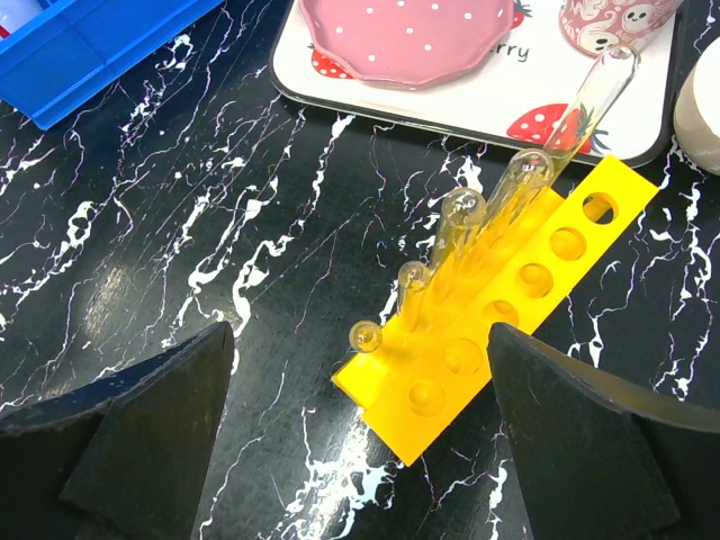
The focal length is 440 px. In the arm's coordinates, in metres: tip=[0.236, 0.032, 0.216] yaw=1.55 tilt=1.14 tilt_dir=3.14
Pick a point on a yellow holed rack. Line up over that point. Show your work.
Yellow holed rack: pixel (421, 370)
Where the gripper would land: (376, 368)
Gap right in the picture: about 0.029 m
Gap up in the picture: about -0.006 m
Picture right, in the arm's axes = (cos(yaw), sin(yaw)) = (cos(1.55), sin(1.55)) = (0.021, 1.000)
Picture up, in the arm's axes = (-sin(yaw), cos(yaw)) = (-1.000, 0.021)
Move = gap right * picture right + gap up * picture up = 0.029 * (0.021, 1.000) + (-0.006) * (-1.000, 0.021) = (0.007, 0.029) m
Target = tip + move = (0.236, 0.032) + (0.007, 0.029) = (0.243, 0.061) m
Length of the move = sqrt(0.007^2 + 0.029^2) = 0.030 m
Already lined up (within 0.02 m)? 0.030 >= 0.02, so no
